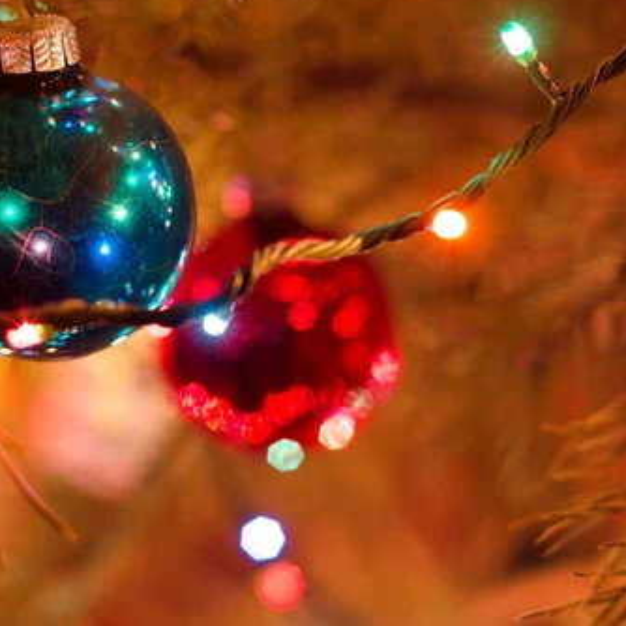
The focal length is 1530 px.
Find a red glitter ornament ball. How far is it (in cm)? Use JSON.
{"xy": [282, 345], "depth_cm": 43.6}
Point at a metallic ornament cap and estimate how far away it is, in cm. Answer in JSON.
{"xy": [34, 45], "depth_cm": 28.8}
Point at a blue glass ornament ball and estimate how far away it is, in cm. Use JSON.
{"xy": [55, 205], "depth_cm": 27.8}
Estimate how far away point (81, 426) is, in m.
0.515
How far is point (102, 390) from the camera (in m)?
0.517
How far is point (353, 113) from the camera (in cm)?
45.2
